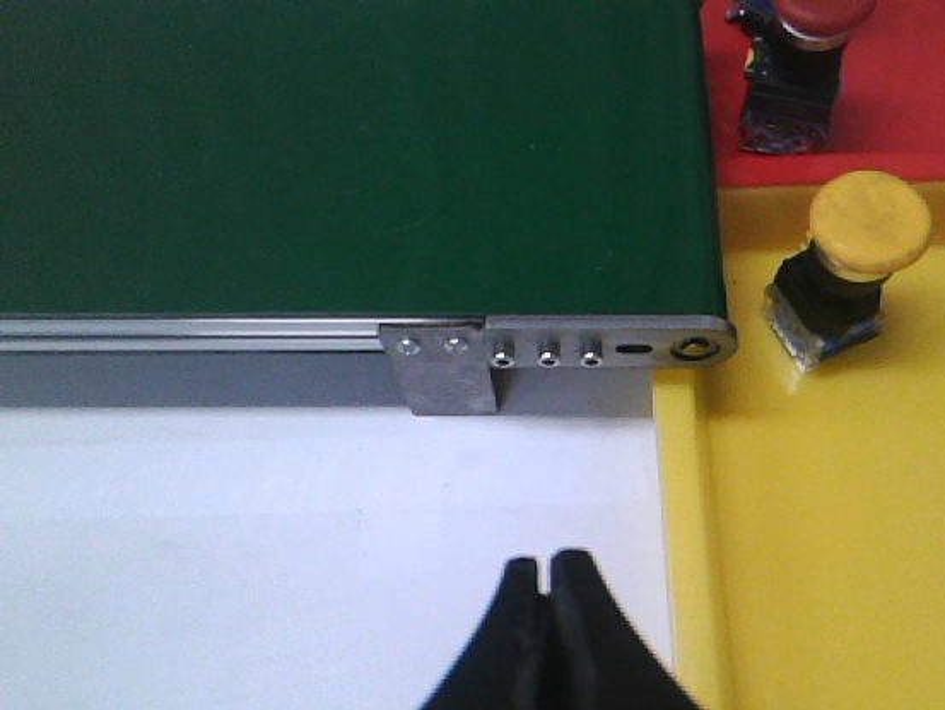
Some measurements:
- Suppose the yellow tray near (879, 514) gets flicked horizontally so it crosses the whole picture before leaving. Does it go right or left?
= left
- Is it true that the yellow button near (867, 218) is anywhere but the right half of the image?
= no
